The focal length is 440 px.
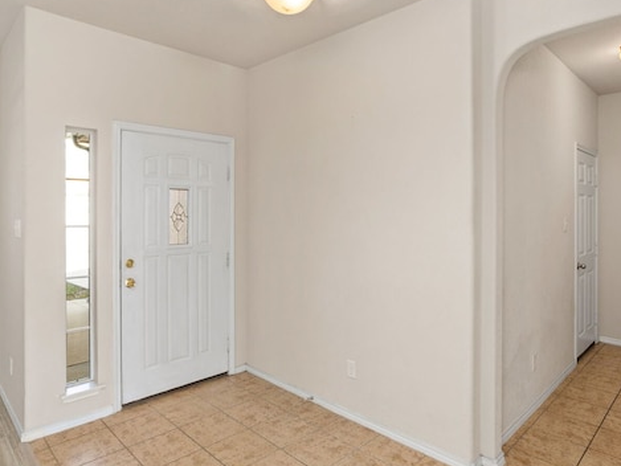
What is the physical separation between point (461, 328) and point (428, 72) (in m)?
1.47

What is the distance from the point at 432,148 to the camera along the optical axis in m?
2.52

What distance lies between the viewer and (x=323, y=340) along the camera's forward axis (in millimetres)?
3247

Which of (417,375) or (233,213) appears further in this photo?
(233,213)

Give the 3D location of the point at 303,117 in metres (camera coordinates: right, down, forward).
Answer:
(-0.05, -0.88, 3.32)

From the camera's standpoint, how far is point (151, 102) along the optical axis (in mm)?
3280

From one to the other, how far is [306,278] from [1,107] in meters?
2.66

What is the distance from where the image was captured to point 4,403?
3.36 metres

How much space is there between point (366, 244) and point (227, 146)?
1586mm

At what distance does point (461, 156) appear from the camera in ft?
7.82

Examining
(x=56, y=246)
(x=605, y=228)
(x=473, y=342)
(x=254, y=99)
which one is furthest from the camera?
(x=605, y=228)

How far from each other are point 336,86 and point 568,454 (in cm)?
270

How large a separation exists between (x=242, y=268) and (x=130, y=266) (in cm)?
96

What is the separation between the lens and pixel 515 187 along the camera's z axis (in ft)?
9.23

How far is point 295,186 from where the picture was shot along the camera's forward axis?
3.42 meters

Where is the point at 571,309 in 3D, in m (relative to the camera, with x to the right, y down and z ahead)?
(2.31, 0.67, 3.85)

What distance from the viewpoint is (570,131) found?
379 centimetres

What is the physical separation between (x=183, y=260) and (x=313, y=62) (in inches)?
71.2

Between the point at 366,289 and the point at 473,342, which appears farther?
the point at 366,289

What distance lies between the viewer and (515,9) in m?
2.28

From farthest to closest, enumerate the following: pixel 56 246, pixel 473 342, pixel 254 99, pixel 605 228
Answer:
pixel 605 228
pixel 254 99
pixel 56 246
pixel 473 342

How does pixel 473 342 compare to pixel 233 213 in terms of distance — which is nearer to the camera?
pixel 473 342

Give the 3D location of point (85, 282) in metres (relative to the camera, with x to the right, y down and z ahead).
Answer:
(-1.59, 0.35, 3.21)
